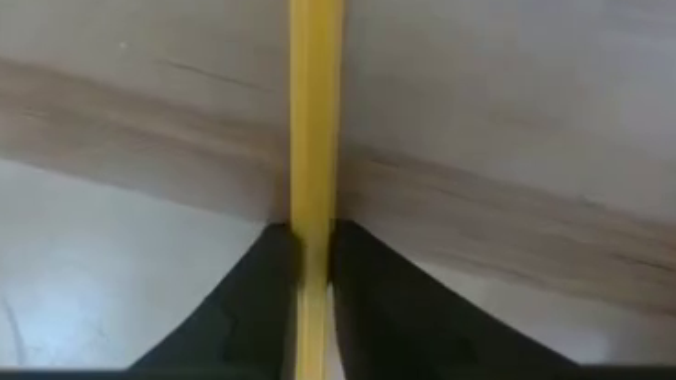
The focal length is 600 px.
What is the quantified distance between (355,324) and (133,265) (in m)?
0.039

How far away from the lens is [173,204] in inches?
3.68

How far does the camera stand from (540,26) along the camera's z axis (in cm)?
8.6

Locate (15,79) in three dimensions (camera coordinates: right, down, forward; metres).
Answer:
(-0.048, -0.016, 0.082)

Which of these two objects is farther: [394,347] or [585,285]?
[585,285]

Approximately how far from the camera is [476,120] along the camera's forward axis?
0.093 meters

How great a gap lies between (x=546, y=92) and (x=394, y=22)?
2.6 centimetres

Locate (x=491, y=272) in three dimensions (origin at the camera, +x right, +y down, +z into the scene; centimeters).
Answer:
(2.6, 1.4, 11.0)

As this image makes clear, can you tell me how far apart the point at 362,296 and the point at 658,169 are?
0.172 feet

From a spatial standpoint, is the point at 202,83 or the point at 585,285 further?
the point at 585,285

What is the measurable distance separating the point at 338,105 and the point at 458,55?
0.018 meters

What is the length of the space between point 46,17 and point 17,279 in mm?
52

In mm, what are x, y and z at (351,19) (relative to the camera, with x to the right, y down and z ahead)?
(2, -24, 81)

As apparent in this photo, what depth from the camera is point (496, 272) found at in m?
0.110

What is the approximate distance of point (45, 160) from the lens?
9.0cm

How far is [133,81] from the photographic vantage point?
0.082m

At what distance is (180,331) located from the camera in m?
0.065

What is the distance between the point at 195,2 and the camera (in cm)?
7.8

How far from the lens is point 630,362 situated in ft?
0.419
